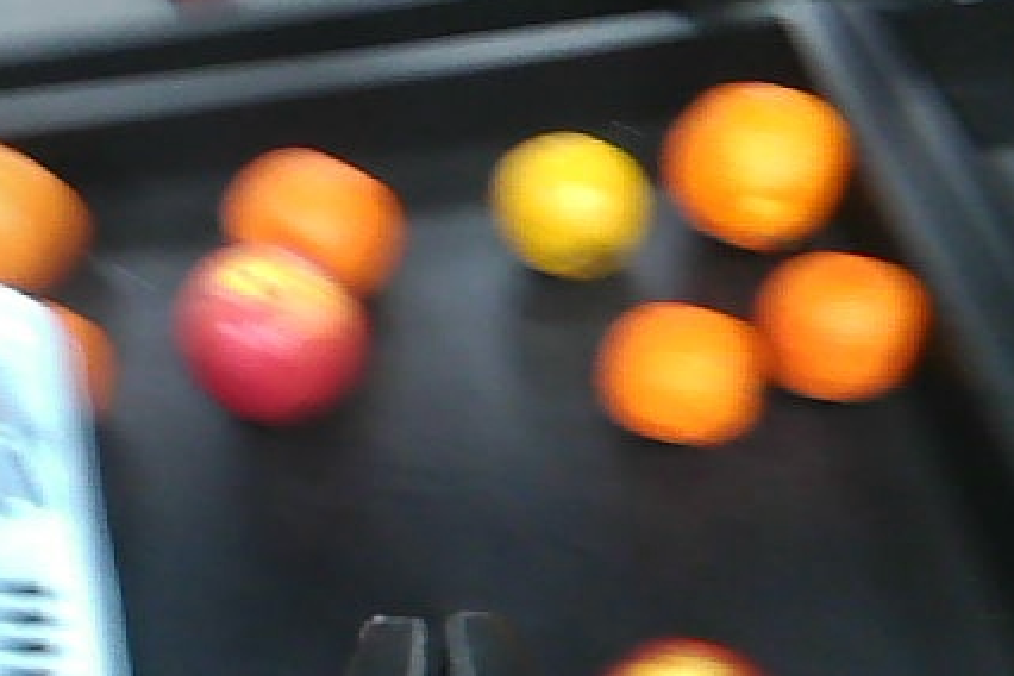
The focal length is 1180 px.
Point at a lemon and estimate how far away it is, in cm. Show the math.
Position in the image: (570, 198)
Edges: (571, 132), (571, 277)
Size in pixels = 277 - 132 = 145 px
Actual size ≈ 8.5 cm
Distance = focal length · actual size / size in pixels = 1180 · 8.5 / 145 = 69.2 cm
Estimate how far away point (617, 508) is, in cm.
59.7
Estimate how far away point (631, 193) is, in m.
0.681
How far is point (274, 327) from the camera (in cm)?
61.3
